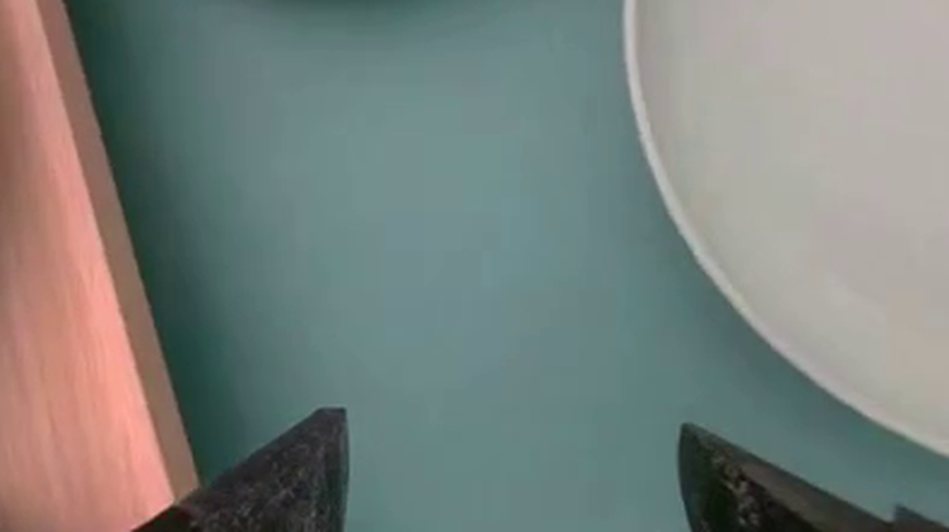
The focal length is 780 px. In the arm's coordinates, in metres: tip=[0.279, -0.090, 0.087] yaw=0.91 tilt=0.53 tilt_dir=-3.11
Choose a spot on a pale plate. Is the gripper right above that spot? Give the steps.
Pale plate: at (930, 155)
Where the gripper would land: (600, 392)
Offset right in the image ≈ 0.072 m
Offset up in the image ≈ 0.054 m
Image right, in the arm's axes = (cos(yaw), sin(yaw)) = (cos(0.91), sin(0.91)) = (0.614, 0.790)
Image up, in the arm's axes = (-sin(yaw), cos(yaw)) = (-0.790, 0.614)
Move = offset right · image right + offset up · image up = 0.072 · (0.614, 0.790) + 0.054 · (-0.790, 0.614) = (0.002, 0.090) m
New position = tip + move = (0.279, -0.090) + (0.002, 0.090) = (0.281, 0.000) m
Distance to move = √(0.002² + 0.090²) = 0.090 m
Lined up (within 0.02 m)? 0.090 ≥ 0.02, so no
